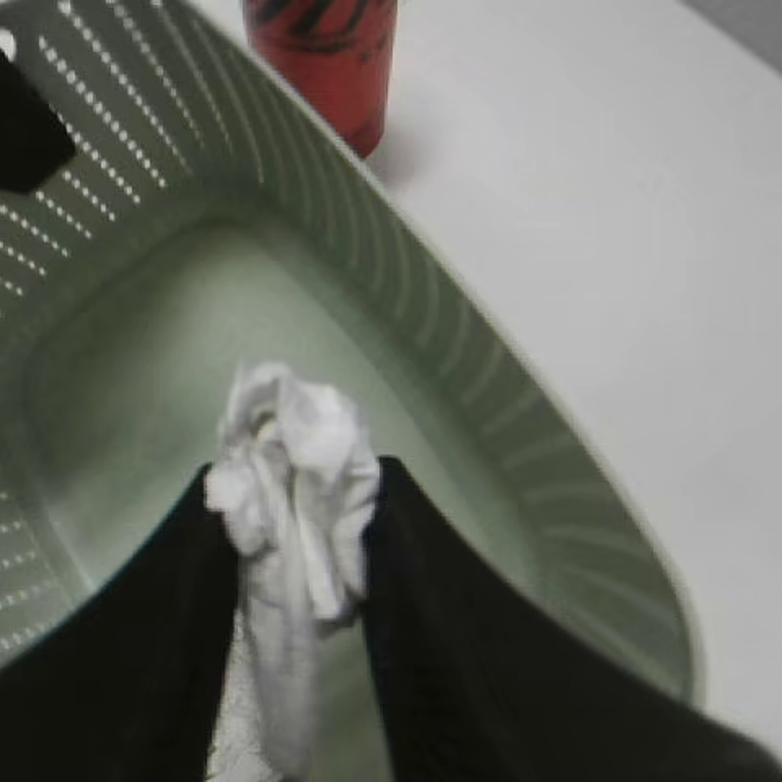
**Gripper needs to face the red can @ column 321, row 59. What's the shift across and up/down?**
Lining up the fingers on the red can @ column 321, row 59 means moving them 1.0 cm to the right and 5.3 cm up.

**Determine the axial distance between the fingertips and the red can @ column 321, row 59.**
Projected onto the approach axis, the distance from the fingertips to the red can @ column 321, row 59 comes to 20.7 cm.

